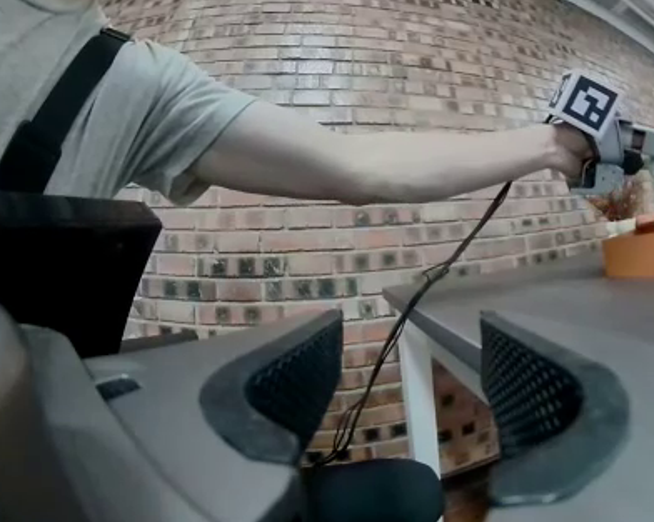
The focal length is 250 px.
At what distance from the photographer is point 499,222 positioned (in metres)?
0.58

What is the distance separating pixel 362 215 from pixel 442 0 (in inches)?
34.92

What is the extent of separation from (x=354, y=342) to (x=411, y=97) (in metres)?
0.66

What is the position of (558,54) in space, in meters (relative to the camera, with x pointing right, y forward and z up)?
(0.927, 0.514, 0.831)

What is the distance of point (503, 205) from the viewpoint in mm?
575

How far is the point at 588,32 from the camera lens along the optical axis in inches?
18.93

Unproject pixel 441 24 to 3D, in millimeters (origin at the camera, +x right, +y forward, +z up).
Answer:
(341, 546, 794)

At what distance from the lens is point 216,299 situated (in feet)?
2.02

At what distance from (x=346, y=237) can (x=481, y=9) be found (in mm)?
1038

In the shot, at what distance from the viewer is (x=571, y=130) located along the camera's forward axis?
0.540ft

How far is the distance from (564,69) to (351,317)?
1.25 meters

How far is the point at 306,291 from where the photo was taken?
0.60 meters

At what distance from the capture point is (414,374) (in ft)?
1.33

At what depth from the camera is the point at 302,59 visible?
0.58 metres

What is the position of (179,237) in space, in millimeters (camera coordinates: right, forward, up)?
(-360, 615, 41)

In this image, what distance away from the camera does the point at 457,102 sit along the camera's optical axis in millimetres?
559

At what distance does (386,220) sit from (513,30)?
0.96 meters

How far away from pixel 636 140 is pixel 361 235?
54.2cm
